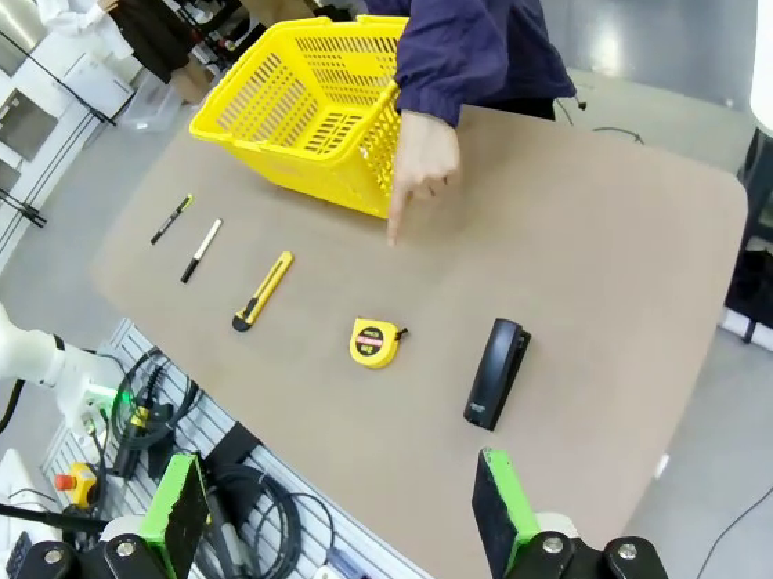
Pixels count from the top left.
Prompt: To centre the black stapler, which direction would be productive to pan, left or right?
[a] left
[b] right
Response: b

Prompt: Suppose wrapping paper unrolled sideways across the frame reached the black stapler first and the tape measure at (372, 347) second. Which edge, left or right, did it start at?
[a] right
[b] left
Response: a

